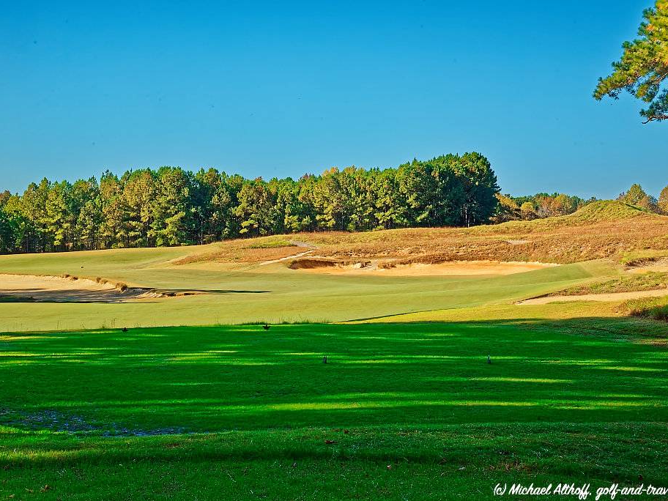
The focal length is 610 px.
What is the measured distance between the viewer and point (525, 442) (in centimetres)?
831

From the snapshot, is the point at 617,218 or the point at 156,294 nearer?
the point at 156,294

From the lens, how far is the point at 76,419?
34.5 ft

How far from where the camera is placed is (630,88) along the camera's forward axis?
84.9 feet

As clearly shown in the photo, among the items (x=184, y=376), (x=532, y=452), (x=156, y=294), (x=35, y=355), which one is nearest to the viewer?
(x=532, y=452)

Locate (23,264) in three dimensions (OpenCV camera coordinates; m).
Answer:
(-37.70, 1.65, 73.50)

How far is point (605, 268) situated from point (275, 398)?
36.1 m

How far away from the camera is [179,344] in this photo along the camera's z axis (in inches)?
714

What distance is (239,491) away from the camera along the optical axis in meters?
6.71

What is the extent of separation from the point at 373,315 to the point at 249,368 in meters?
15.6

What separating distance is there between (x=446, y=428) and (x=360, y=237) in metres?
64.3

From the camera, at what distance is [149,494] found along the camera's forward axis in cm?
659

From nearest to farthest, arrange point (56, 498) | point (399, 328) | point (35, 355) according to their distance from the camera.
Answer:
point (56, 498)
point (35, 355)
point (399, 328)

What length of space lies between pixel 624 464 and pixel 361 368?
25.1 ft

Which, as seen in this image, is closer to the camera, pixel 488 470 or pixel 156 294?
pixel 488 470

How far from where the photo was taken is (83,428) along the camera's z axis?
9.95 m

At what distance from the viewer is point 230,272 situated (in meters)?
60.3

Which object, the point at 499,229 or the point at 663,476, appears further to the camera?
the point at 499,229

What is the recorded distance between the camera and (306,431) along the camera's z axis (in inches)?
362

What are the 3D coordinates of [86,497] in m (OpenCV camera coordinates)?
(-2.66, 2.65, 6.50)

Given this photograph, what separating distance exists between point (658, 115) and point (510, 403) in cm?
2111

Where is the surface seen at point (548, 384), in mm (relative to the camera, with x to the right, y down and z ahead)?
(4577, 2847, 13031)

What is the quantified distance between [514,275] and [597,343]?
88.0 feet
